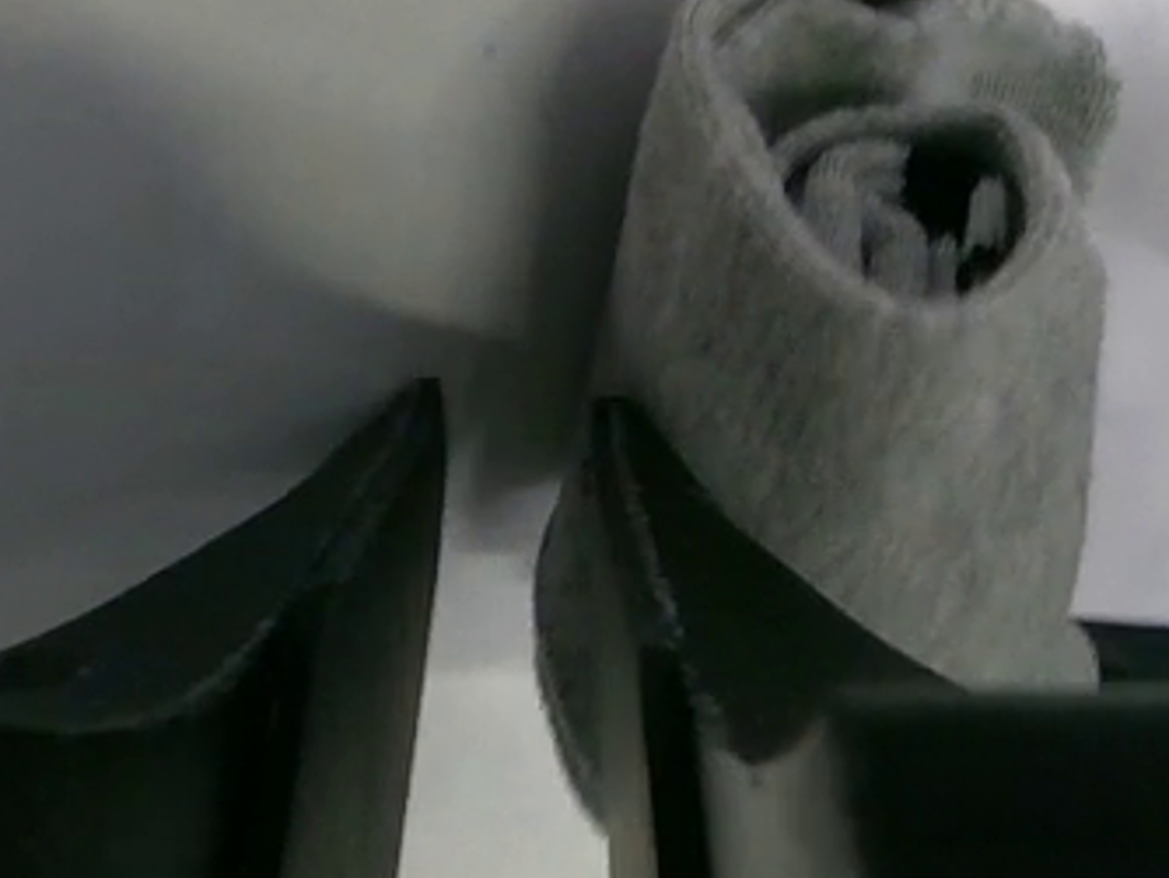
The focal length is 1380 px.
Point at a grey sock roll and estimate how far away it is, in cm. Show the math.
Pixel: (866, 180)
Edge pixels: (609, 308), (1099, 326)
Size in the image = √((1099 − 609)² + (326 − 308)²) = 490 px
True size ≈ 4.9 cm
Distance from the camera = focal length × true size ÷ size in the image = 1380 × 4.9 ÷ 490 = 13.8 cm
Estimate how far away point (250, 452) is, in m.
0.135
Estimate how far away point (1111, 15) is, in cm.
23.2
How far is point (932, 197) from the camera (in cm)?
14.7
